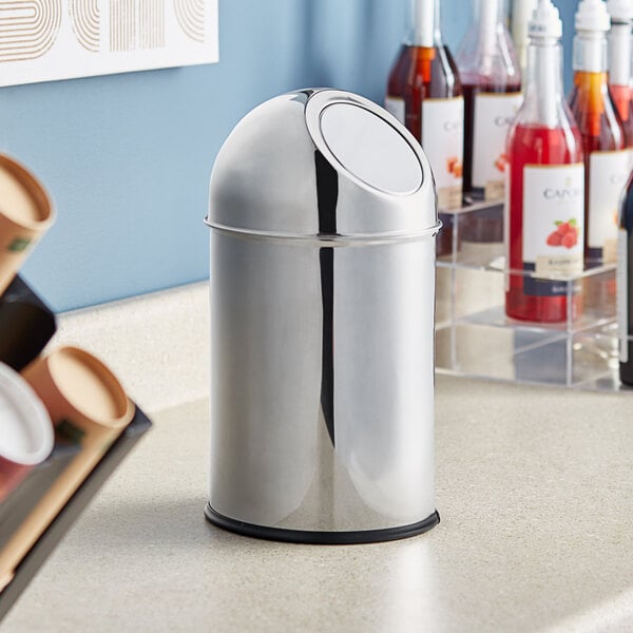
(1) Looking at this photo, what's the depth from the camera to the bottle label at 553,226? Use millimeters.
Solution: 2126 millimeters
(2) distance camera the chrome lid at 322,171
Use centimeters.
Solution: 156.1 centimeters
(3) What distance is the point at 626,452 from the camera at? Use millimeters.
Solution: 1895 millimeters
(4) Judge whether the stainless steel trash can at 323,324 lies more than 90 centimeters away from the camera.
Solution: yes
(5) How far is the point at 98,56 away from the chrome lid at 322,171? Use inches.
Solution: 16.2 inches
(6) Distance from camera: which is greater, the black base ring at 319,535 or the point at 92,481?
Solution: the black base ring at 319,535
